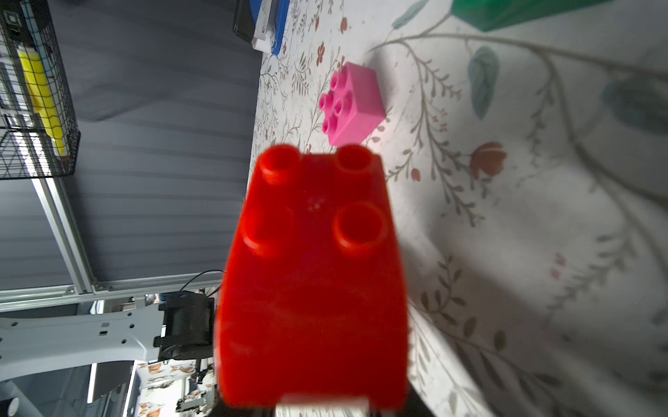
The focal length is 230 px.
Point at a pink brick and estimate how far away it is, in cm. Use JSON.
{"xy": [351, 105], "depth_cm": 12.2}
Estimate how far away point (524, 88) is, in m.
0.070
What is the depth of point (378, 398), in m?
0.051
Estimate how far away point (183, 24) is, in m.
0.393
